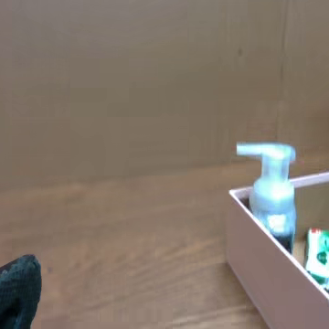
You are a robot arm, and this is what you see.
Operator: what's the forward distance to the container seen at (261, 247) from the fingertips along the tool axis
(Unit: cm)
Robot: About 15.1 centimetres
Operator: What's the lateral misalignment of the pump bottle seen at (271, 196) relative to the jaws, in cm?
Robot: 8.2 centimetres to the right
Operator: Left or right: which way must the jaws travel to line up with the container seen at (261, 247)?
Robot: Right
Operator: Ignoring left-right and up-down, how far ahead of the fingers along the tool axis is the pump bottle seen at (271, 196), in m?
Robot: About 0.178 metres
